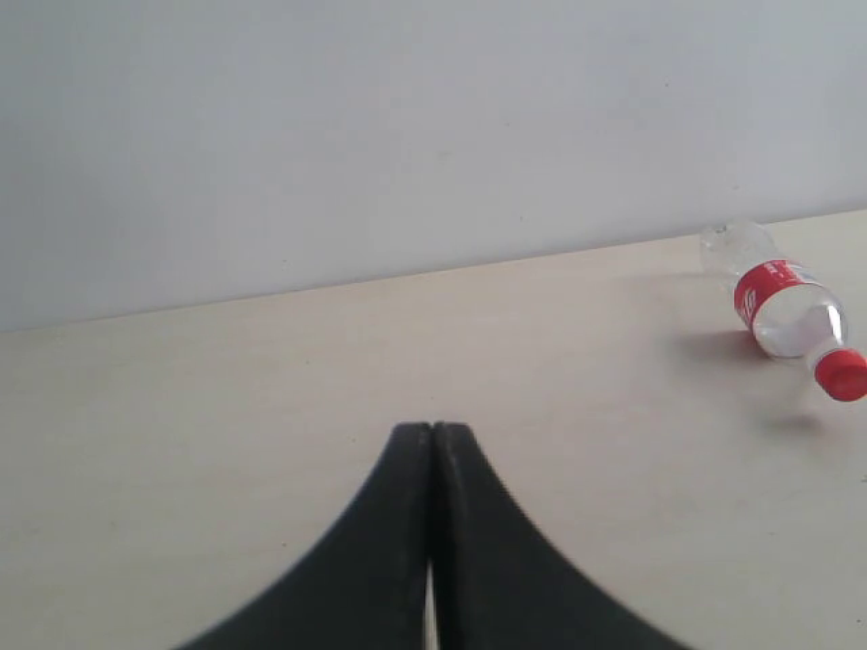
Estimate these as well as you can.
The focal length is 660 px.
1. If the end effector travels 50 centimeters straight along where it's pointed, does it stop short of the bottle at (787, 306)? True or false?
False.
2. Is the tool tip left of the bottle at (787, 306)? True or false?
True.
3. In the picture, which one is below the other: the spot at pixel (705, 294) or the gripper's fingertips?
The gripper's fingertips.
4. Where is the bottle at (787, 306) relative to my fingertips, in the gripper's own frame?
25.4 centimeters right; 10.5 centimeters down; 34.8 centimeters forward.
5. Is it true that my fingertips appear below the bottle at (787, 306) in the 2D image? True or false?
True.
